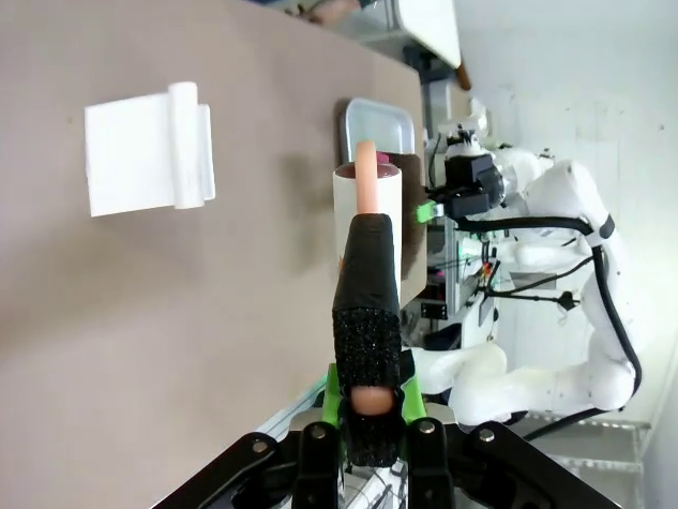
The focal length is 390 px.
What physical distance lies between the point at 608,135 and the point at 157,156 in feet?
11.750

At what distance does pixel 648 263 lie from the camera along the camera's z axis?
106.27 inches

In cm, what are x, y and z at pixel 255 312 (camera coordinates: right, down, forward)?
(-11.1, 7.7, 50.7)

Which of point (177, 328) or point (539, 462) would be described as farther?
point (177, 328)

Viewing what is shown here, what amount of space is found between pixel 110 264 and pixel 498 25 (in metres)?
3.791

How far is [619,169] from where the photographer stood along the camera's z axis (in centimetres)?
270.6

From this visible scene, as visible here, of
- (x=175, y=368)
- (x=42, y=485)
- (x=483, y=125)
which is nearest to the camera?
(x=42, y=485)

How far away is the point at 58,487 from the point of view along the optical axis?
0.259 m

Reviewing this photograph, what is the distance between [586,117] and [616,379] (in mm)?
3059

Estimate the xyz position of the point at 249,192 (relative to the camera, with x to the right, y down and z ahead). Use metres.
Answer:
(-0.115, -0.080, 0.484)

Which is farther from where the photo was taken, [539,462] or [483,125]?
[483,125]

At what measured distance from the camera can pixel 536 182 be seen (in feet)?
1.975

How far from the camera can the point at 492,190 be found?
1.806ft

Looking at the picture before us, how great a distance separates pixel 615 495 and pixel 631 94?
347.2 centimetres

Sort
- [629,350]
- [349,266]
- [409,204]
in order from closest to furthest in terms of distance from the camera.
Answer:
[349,266] < [409,204] < [629,350]

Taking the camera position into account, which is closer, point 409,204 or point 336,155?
point 409,204

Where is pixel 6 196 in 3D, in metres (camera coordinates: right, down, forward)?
(-0.273, -0.049, 0.233)

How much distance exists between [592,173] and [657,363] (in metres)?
1.981

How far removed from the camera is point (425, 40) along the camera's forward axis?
1011 millimetres

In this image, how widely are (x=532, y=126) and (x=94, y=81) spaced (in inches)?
139.72

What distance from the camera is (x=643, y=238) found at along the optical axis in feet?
8.842

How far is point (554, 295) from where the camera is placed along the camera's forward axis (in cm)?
279.0

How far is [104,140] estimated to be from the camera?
11.63 inches
